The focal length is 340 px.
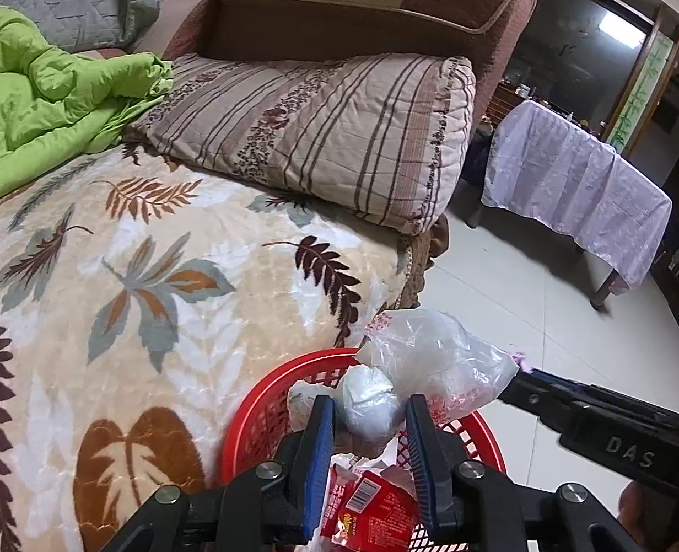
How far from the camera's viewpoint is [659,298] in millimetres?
1991

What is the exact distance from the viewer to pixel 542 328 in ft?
3.822

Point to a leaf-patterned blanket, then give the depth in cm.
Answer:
(127, 309), 25.3 cm

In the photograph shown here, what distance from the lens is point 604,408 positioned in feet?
0.296

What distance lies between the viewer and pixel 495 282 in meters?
1.316

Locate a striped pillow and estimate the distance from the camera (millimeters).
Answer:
[331,133], 443 millimeters

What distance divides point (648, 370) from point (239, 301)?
194.4cm

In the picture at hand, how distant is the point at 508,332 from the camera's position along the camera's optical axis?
1.081 meters

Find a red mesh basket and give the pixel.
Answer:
[251,425]

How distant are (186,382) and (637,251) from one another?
193.5cm

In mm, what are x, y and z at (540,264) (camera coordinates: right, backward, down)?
(1086, -1612, -90)

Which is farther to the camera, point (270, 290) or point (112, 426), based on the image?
point (270, 290)

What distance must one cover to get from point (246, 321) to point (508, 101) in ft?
9.346

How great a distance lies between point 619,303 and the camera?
1.619 metres

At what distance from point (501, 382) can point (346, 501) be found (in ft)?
0.580

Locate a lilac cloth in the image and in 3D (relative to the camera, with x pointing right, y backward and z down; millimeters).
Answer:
(574, 182), at (1117, -1323, -496)

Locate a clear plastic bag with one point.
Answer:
(425, 345)

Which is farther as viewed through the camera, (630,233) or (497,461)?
(630,233)

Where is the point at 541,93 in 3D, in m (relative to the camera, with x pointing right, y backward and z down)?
(1.689, -2.274, -1.677)

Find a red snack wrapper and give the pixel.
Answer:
(372, 516)

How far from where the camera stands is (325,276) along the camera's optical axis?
0.357 m

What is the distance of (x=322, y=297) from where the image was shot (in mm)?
338

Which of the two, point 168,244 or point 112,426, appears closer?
point 112,426
